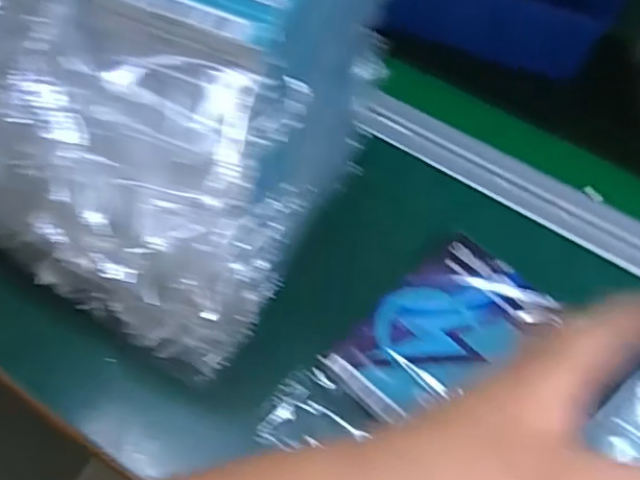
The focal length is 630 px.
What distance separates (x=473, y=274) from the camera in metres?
0.409

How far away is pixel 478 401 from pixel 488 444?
1.7 cm

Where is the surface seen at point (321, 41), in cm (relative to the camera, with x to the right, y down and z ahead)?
(-0.2, -8.3, 27.4)

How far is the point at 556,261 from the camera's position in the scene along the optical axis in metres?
0.454

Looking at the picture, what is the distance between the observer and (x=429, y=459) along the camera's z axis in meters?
0.221

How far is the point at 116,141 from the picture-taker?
244 millimetres

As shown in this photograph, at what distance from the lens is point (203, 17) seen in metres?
0.236

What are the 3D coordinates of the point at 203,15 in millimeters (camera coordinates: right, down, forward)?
(-45, -83, 236)

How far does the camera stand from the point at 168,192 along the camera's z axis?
10.17 inches

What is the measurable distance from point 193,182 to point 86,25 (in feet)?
0.233

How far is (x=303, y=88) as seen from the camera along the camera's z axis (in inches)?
10.38

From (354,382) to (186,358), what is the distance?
0.327ft

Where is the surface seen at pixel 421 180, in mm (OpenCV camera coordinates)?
(70, -42, 467)

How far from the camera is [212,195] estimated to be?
26.7cm

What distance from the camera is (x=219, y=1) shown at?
0.790ft
